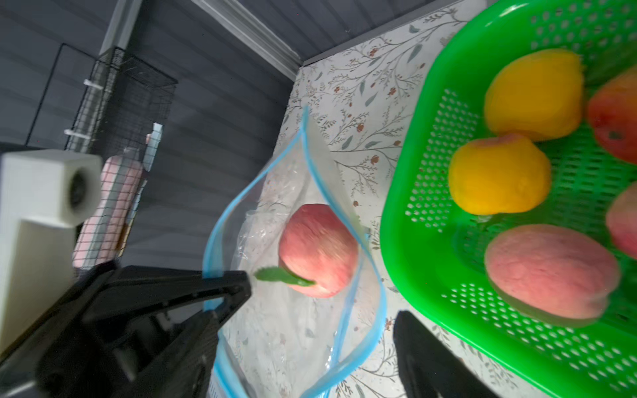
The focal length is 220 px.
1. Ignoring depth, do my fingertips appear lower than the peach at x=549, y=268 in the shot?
Yes
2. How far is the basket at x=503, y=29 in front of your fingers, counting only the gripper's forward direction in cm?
17.5 cm
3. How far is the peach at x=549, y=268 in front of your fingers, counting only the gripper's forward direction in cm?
5.3 cm
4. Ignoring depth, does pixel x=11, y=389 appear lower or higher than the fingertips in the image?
Lower
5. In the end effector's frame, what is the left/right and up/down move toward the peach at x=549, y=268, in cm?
16.2 cm to the right and 2.1 cm down
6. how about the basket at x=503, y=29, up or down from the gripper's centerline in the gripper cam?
Up
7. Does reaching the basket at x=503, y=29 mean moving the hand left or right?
Right
